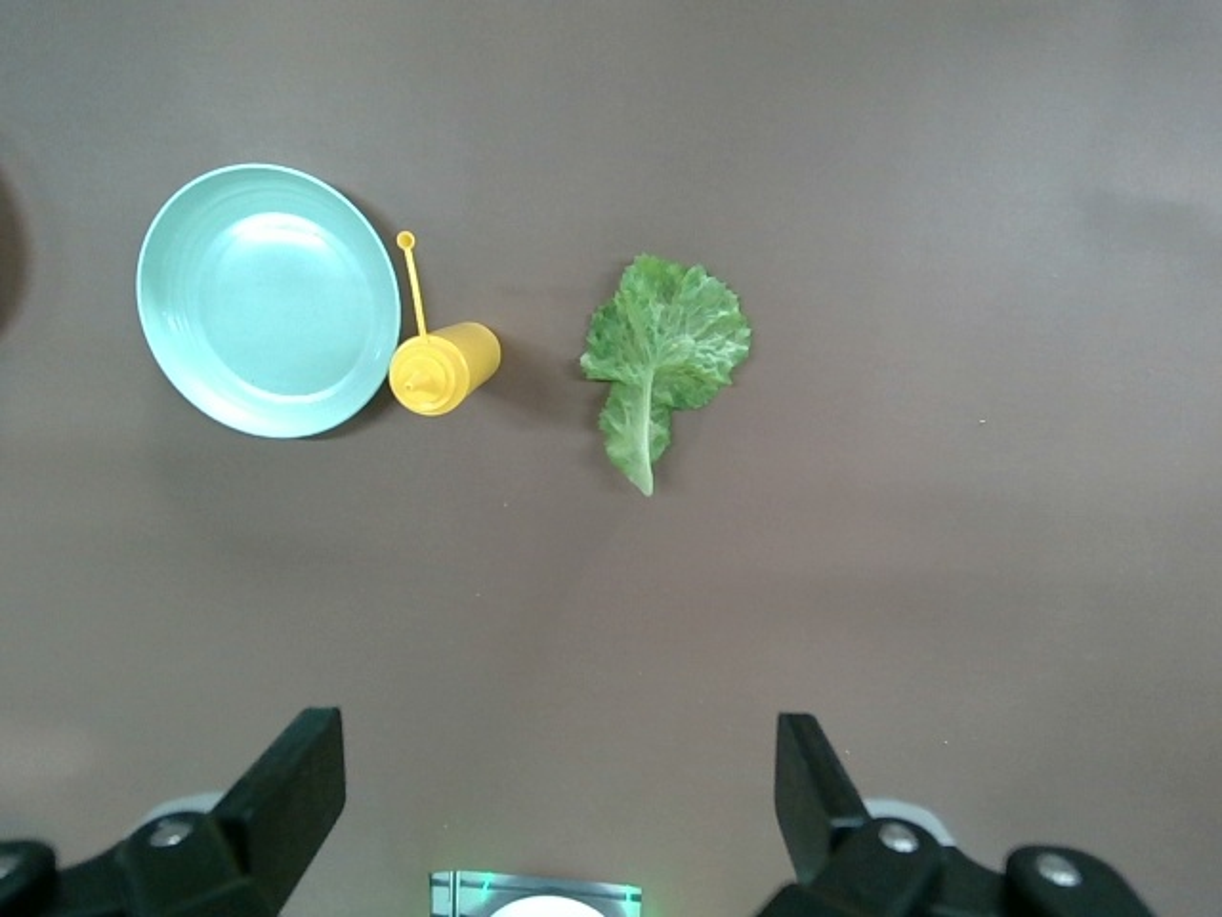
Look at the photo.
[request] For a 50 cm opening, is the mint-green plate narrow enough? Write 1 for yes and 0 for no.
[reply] 1
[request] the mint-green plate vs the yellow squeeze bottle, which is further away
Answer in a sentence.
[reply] From the camera's viewpoint, the farther of the mint-green plate and the yellow squeeze bottle is the mint-green plate.
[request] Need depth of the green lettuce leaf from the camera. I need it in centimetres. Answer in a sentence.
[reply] Judging by eye, the green lettuce leaf is 54.9 cm from the camera.
